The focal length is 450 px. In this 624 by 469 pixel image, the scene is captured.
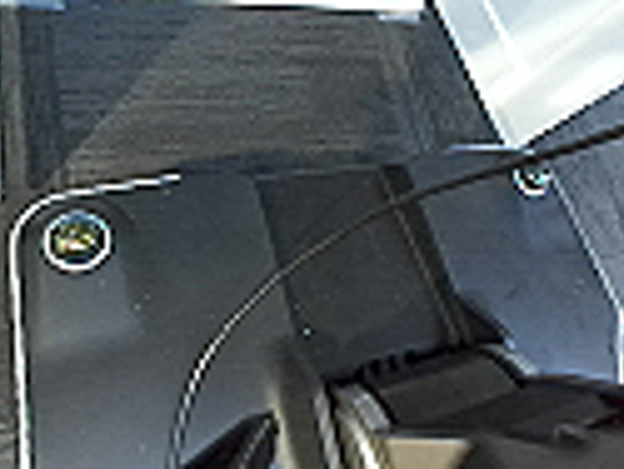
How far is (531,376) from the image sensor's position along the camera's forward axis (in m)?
0.377

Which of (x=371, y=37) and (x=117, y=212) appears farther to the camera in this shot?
(x=371, y=37)

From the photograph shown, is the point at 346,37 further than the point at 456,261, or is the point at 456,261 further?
the point at 346,37

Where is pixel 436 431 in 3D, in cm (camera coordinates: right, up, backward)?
(8.3, -13.2, -29.2)

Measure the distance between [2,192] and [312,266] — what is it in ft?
1.538

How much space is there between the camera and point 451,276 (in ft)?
1.661

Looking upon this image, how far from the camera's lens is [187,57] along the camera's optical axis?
785 millimetres

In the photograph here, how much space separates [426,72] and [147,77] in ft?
1.841

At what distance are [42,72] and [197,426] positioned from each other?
0.610 metres

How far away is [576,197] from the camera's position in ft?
3.293

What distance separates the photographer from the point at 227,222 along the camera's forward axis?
18.00 inches

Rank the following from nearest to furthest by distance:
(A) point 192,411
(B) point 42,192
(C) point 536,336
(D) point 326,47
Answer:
(A) point 192,411 → (C) point 536,336 → (B) point 42,192 → (D) point 326,47

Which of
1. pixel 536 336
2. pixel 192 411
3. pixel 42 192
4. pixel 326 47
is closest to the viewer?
pixel 192 411

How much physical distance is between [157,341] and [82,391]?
0.222 ft

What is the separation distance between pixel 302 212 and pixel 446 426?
298mm

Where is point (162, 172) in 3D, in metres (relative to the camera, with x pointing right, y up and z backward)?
(-0.238, 0.099, -0.726)

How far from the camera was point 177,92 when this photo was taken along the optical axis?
2.508 ft

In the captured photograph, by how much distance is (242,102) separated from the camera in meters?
0.799

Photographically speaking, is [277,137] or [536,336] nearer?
[536,336]

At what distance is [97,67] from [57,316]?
501mm

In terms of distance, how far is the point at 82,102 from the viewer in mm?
711

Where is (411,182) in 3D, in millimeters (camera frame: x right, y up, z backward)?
(123, 64, -548)

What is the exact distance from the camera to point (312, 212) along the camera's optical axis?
535 millimetres
